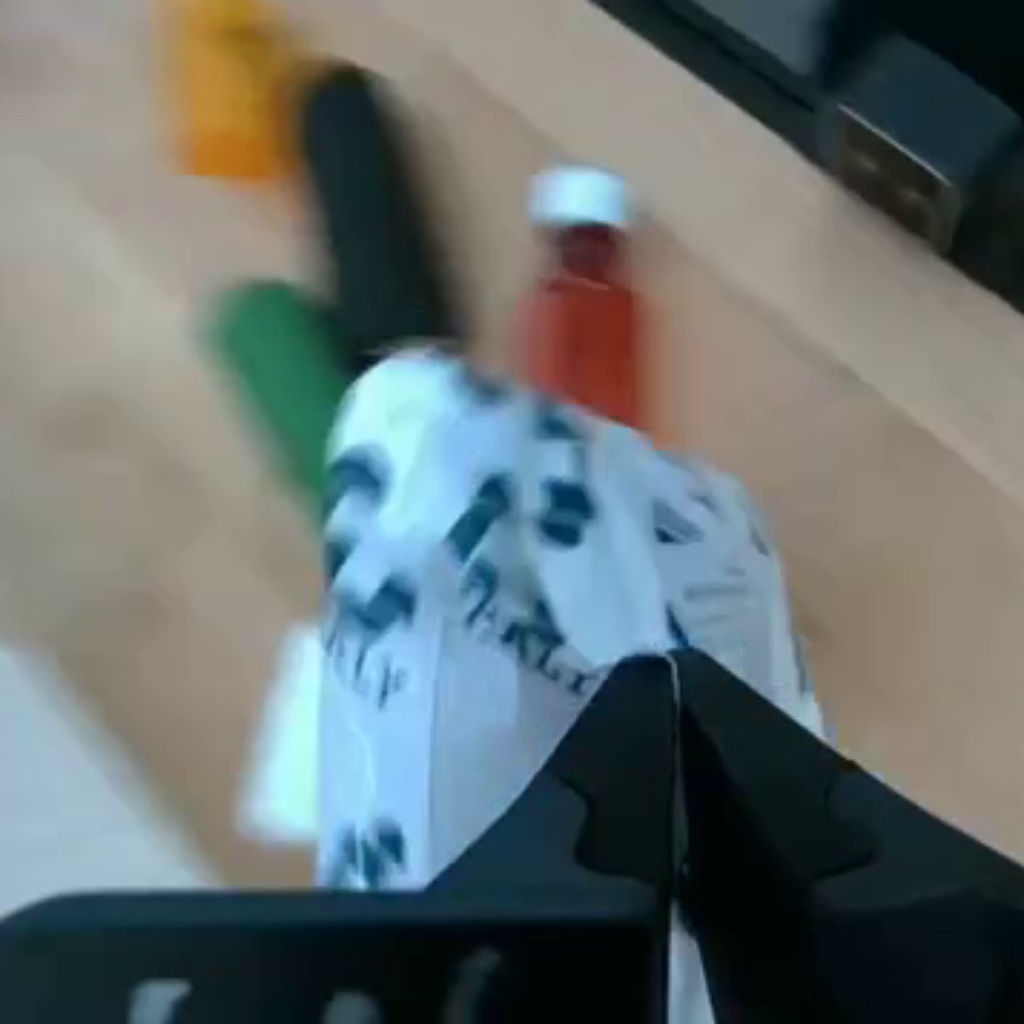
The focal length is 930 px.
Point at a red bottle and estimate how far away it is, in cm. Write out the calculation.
Position in the image: (583, 339)
Edge pixels: (530, 302), (636, 296)
Apparent size = √((636 − 530)² + (302 − 296)²) = 106 px
Actual size ≈ 3.4 cm
Distance from the camera = focal length × actual size / apparent size = 930 × 3.4 / 106 = 29.8 cm
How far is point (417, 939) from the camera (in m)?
0.035
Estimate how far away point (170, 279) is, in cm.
38.1
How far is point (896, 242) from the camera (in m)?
0.288
